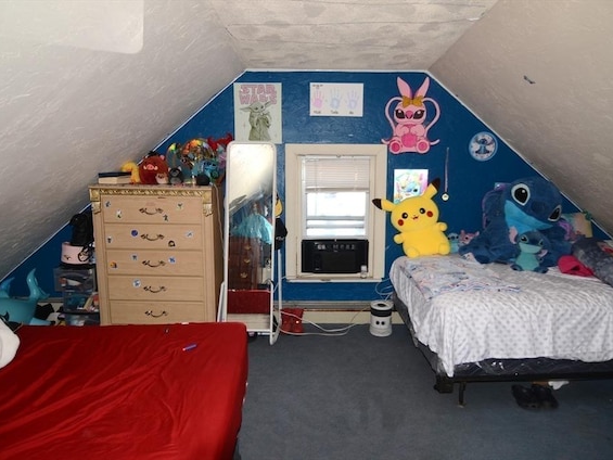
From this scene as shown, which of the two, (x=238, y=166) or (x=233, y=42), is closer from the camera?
(x=233, y=42)

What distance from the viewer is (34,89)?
1661 millimetres

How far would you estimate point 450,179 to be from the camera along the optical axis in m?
3.68

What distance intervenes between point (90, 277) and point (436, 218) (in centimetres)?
280

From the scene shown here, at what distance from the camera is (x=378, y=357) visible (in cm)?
312

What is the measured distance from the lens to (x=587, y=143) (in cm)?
260

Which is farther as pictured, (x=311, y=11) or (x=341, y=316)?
(x=341, y=316)

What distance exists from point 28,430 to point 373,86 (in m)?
3.22

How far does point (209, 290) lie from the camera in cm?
314

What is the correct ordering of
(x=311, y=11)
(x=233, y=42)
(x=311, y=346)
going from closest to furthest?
(x=311, y=11)
(x=233, y=42)
(x=311, y=346)

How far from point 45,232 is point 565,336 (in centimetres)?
379

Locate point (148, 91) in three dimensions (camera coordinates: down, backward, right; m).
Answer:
(-0.79, -2.45, -0.91)

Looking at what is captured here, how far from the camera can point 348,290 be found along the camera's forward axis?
386 cm

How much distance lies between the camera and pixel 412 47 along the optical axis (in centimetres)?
283

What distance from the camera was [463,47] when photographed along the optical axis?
2.67m

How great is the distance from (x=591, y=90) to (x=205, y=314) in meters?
2.79

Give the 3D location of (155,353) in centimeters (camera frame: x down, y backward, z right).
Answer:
(53, -184, -65)

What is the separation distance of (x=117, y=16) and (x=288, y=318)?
261cm

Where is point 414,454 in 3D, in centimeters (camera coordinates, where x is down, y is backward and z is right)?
(112, -209, 54)

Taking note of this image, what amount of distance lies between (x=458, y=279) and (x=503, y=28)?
4.80 feet

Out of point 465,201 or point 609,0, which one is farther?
point 465,201

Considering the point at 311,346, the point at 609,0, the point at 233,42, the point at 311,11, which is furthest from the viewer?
the point at 311,346

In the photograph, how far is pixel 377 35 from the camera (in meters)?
2.56
